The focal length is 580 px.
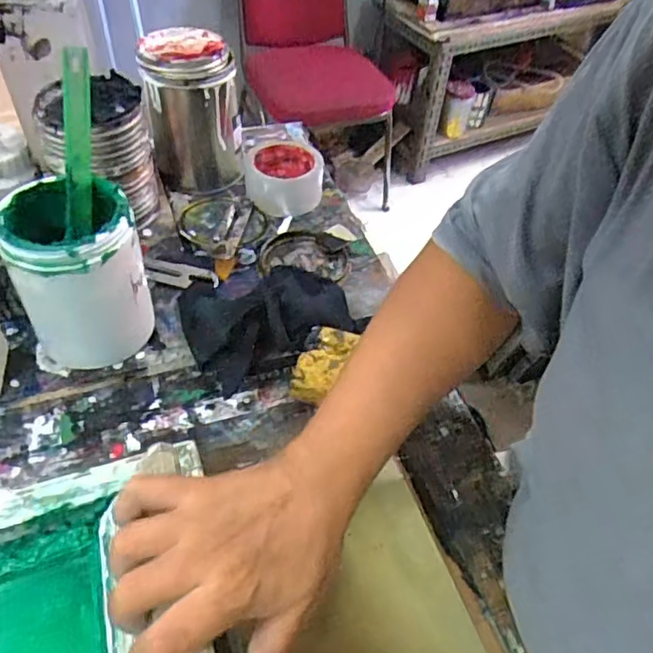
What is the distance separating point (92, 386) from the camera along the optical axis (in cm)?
51.6

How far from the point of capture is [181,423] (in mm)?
505

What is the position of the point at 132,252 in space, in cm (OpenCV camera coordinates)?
(-15.7, -6.0, 46.9)

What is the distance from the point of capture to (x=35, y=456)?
477 mm

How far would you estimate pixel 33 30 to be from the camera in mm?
591

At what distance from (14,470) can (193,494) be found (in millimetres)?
221

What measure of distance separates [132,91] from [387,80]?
1853mm

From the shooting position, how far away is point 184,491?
334 mm

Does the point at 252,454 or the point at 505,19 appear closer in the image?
the point at 252,454

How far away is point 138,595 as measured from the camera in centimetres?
29.4

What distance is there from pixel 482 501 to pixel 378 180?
1807 millimetres

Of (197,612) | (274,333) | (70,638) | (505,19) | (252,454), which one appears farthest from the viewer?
(505,19)

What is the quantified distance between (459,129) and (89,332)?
6.571ft

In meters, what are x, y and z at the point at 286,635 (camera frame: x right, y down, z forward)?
(-0.021, 0.162, 0.308)

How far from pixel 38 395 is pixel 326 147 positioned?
1928 mm

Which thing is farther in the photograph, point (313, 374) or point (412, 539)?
point (412, 539)

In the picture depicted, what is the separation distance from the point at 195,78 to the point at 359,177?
1.561 meters

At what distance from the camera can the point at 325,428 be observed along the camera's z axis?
368 millimetres

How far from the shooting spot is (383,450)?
1.212 ft

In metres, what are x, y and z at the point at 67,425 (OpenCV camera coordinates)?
(-0.220, 0.084, 0.495)

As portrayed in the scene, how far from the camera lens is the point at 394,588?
0.566 meters

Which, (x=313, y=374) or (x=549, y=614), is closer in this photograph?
(x=549, y=614)

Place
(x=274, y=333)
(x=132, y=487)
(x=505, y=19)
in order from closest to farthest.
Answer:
(x=132, y=487) → (x=274, y=333) → (x=505, y=19)
